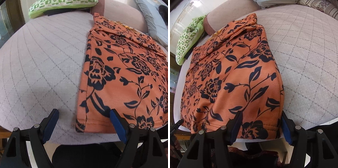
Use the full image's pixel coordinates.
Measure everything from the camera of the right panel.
Can you tell how far the spot at column 246, row 96 is from the camera, in inches? Just the number. 5.4
Can you tell how far the spot at column 200, row 101 is from the camera, in inches? Just the number. 6.2
Can you tell how far the spot at column 291, row 78 is from the camera, in inches? Just the number. 5.0
Can you tell how far the spot at column 263, row 115 is from the camera, in inches? Just the number. 4.6
Can you tell how far the spot at column 266, row 83 is from the camera, in inches? Just the number. 5.1
Can you tell how far the spot at column 313, row 63 is from the camera, in inches? Just the number. 4.6
What's the depth to the spot at column 274, row 23, in inches? Just the number. 8.6
